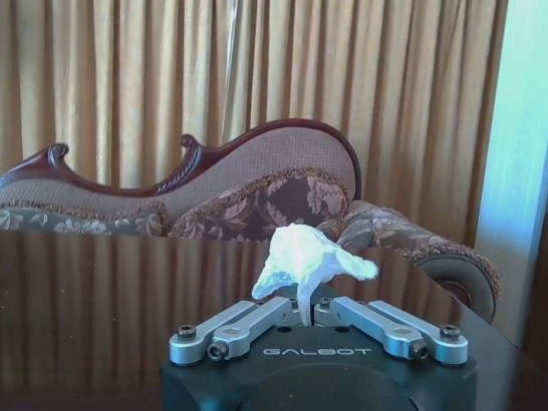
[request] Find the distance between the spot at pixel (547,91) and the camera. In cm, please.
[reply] ~162.8 centimeters
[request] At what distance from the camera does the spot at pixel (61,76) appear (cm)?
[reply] ~219.4 centimeters
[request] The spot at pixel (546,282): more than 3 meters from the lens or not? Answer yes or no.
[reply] No
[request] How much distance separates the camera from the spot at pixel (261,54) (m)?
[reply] ~2.264 meters
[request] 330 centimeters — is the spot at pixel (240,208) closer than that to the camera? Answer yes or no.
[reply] Yes
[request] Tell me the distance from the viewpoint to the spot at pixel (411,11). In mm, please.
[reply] ~2282 millimeters
